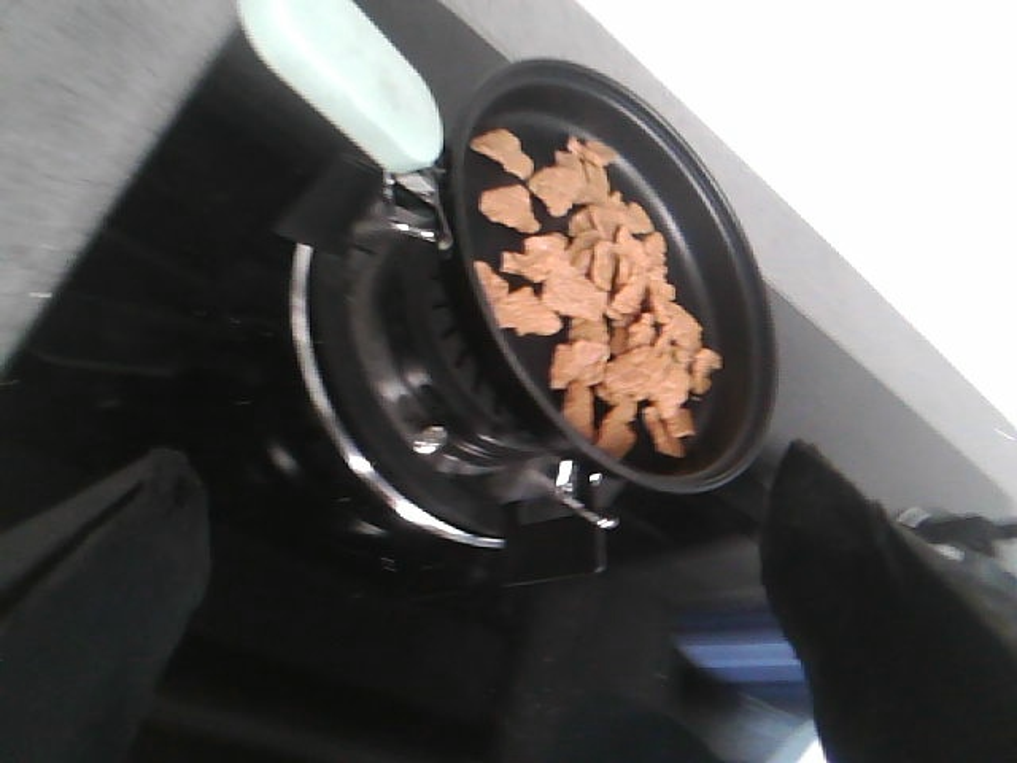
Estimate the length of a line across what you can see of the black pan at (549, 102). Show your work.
True size ~ 15.8 cm
Opposite edges: (507, 66), (717, 486)
Apparent size = sqrt((717 - 507)**2 + (486 - 66)**2) = 470 px
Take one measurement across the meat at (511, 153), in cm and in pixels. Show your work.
True size ~ 2.3 cm
Opposite edges: (484, 135), (533, 168)
Apparent size = sqrt((533 - 484)**2 + (168 - 135)**2) = 59 px
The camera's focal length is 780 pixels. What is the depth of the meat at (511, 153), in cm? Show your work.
Depth = focal length * true size / apparent size = 780 * 2.3 / 59 = 30.4 cm
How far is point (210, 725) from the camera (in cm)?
22.0
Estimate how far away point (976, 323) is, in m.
0.676
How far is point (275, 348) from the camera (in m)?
0.271
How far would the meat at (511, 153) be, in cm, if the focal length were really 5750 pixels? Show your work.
Depth = focal length * true size / apparent size = 5750 * 2.3 / 59 = 224.2 cm
